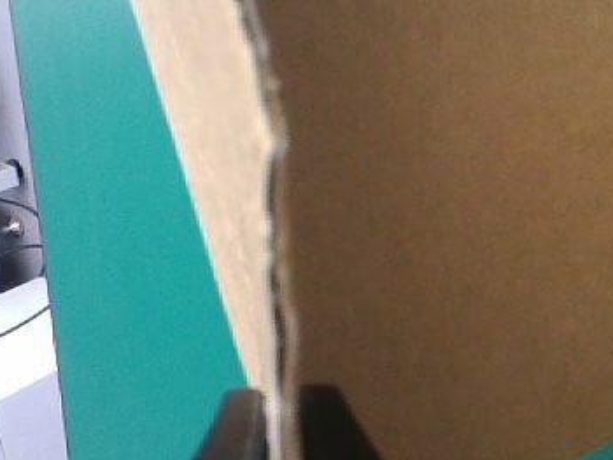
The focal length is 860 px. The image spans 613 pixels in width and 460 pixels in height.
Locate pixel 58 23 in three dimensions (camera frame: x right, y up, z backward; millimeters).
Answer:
(-128, 107, -444)

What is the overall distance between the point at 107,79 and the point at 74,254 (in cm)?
12.2

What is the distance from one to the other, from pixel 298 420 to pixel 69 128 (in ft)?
1.284

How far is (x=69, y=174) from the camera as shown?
0.481m

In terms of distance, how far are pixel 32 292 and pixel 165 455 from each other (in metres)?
1.451

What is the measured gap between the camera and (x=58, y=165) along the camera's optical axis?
0.484m

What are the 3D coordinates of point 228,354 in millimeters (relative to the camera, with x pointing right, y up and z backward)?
(-40, -64, -444)

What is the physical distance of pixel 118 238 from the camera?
47.2 centimetres

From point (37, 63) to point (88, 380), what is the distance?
202mm

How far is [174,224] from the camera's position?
43.5cm

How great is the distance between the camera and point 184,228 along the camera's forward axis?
43.1 centimetres

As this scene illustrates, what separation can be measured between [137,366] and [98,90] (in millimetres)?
165

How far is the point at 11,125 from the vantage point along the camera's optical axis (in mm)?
1936

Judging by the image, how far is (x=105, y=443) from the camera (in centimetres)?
56.0

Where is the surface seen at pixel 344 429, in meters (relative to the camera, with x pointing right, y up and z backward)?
(0.004, -0.023, -0.102)

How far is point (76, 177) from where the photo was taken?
1.571 feet

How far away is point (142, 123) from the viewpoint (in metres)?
0.424
